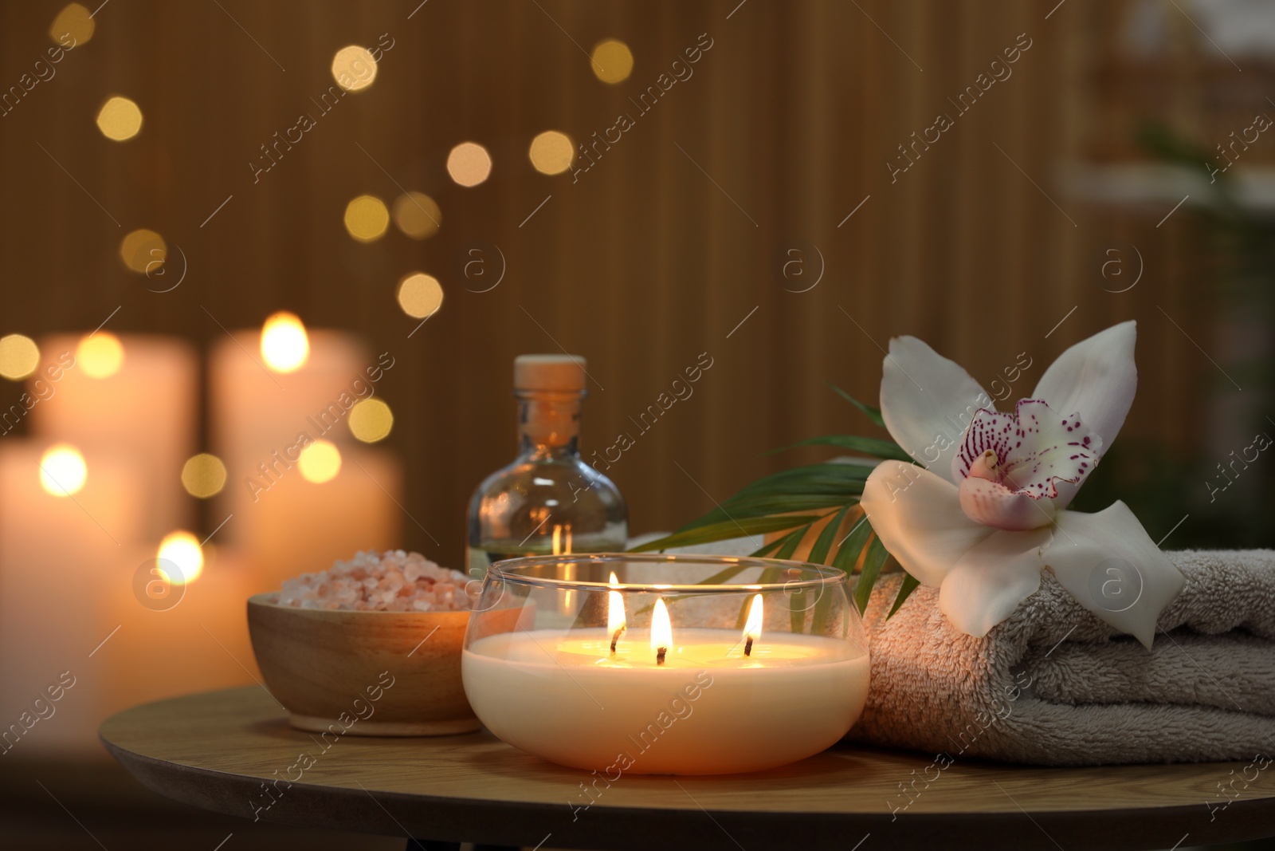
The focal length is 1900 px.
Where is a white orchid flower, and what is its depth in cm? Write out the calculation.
Position in the image: (1015, 487)
Endpoints: (885, 368), (1155, 618)
Span in pixels = sqrt((1155 - 885)**2 + (618 - 368)**2) = 368 px
True span ~ 12.9 cm
Depth = focal length * true span / span in pixels = 1900 * 12.9 / 368 = 66.6 cm
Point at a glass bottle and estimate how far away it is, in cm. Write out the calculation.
Position in the image: (545, 478)
Endpoints: (537, 554), (558, 355)
Span in pixels = sqrt((558 - 537)**2 + (554 - 355)**2) = 200 px
True span ~ 8.5 cm
Depth = focal length * true span / span in pixels = 1900 * 8.5 / 200 = 80.8 cm
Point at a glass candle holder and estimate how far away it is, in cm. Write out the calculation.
Position in the image: (664, 661)
Endpoints: (462, 657), (867, 665)
Span in pixels = sqrt((867 - 462)**2 + (665 - 657)**2) = 405 px
True span ~ 13.4 cm
Depth = focal length * true span / span in pixels = 1900 * 13.4 / 405 = 62.9 cm
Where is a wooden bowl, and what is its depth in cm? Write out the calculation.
Position in the image: (362, 669)
Endpoints: (253, 644), (464, 691)
Span in pixels = sqrt((464 - 253)**2 + (691 - 644)**2) = 216 px
True span ~ 7.9 cm
Depth = focal length * true span / span in pixels = 1900 * 7.9 / 216 = 69.5 cm
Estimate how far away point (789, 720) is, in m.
0.62
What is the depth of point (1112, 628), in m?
0.66
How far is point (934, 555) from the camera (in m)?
0.66
